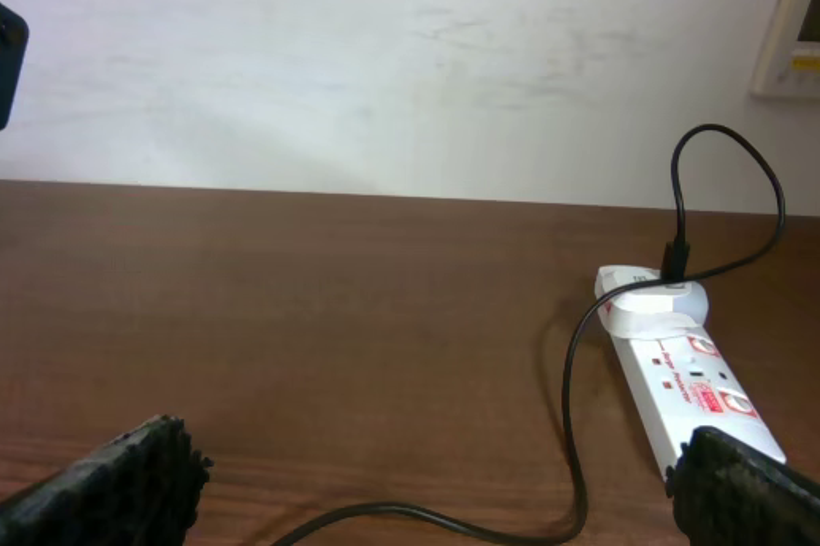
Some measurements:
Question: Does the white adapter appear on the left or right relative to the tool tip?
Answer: From what I can see, right.

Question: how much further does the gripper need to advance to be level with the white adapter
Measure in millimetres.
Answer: About 178 mm along the axis.

